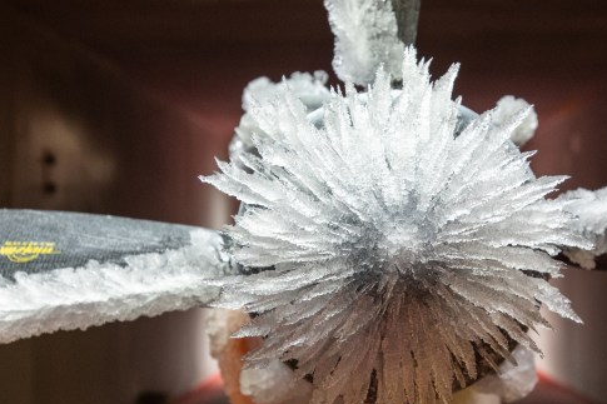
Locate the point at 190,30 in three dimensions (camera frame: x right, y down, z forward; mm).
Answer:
(-498, -773, 3715)

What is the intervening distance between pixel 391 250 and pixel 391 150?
0.07 m

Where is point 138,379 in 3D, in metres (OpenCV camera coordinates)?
(-0.99, 1.08, 4.84)

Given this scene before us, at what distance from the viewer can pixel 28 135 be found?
3672 millimetres

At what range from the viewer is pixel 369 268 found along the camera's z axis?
0.47 meters

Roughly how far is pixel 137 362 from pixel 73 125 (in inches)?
59.4

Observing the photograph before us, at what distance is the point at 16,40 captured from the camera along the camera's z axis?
3.57m

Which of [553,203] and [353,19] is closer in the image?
[553,203]

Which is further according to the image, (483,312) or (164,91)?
(164,91)

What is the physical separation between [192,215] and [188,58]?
2.36 meters

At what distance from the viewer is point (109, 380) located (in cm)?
438

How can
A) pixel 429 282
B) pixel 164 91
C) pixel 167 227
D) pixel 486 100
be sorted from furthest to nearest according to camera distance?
pixel 164 91, pixel 486 100, pixel 167 227, pixel 429 282

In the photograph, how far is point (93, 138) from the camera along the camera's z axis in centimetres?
447

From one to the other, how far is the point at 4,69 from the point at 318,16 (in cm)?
132

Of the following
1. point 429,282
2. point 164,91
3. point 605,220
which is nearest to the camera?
point 429,282

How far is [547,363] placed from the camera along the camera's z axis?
252 inches

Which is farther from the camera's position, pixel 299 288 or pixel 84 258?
pixel 84 258

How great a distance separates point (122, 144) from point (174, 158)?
1.05 metres

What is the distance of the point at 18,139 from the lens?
3552 mm

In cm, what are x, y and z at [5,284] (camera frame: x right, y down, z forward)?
(-21, 6, 59)

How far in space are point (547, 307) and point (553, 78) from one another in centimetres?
434

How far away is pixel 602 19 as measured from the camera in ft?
11.3

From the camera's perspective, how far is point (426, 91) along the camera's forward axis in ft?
1.72
